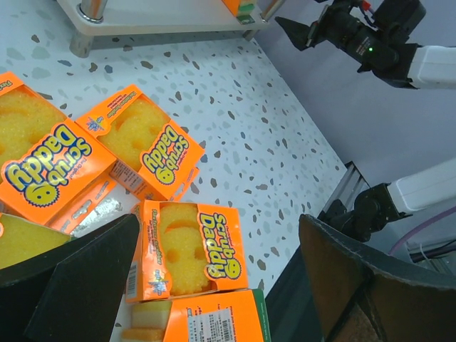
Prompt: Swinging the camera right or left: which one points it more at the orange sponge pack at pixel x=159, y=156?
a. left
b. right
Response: a

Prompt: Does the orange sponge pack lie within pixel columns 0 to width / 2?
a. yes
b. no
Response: a

